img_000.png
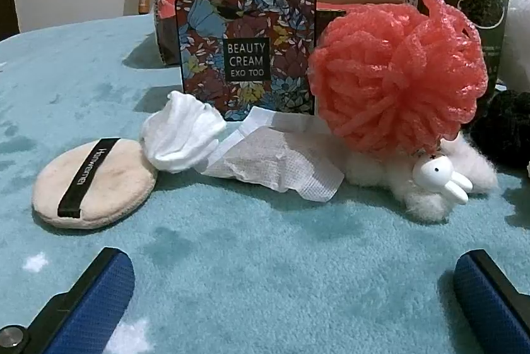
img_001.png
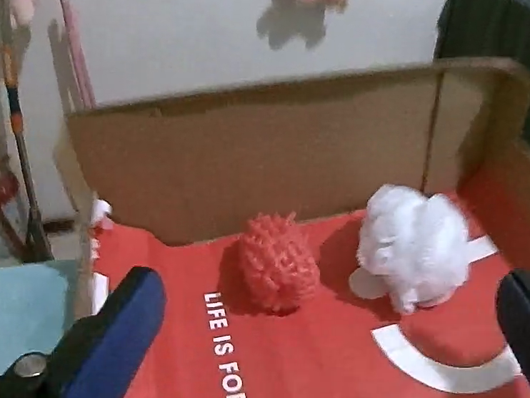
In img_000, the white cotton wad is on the left.
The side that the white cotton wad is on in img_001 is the right.
